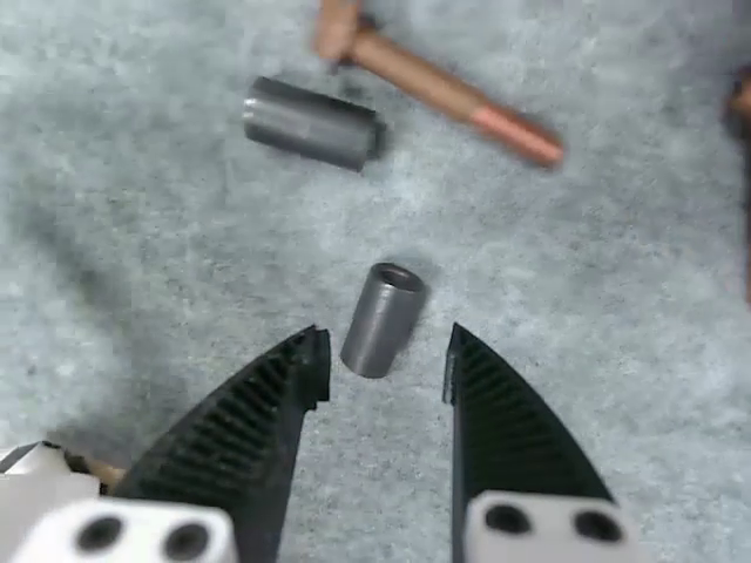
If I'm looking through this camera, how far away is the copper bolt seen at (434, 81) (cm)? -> 13.8 cm
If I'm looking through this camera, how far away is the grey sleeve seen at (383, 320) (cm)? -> 16.3 cm
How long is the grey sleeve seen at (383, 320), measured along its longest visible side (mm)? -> 37 mm
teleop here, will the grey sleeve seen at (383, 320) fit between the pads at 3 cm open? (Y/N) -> Y
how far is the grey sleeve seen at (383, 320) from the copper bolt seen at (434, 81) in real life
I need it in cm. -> 7.0 cm
